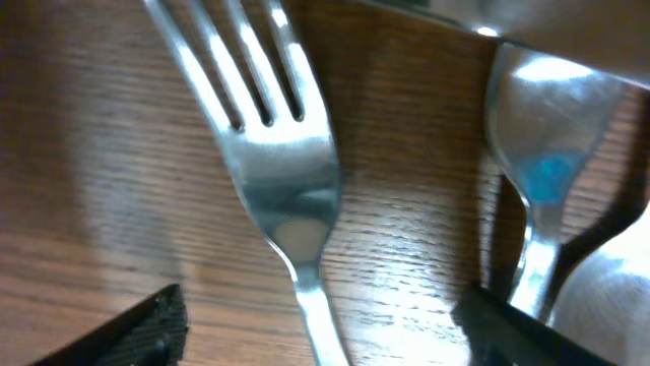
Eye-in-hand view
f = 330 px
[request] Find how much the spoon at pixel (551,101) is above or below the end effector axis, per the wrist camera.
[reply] 0.058 m up.
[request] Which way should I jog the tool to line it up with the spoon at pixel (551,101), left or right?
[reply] Going by the photo, right.
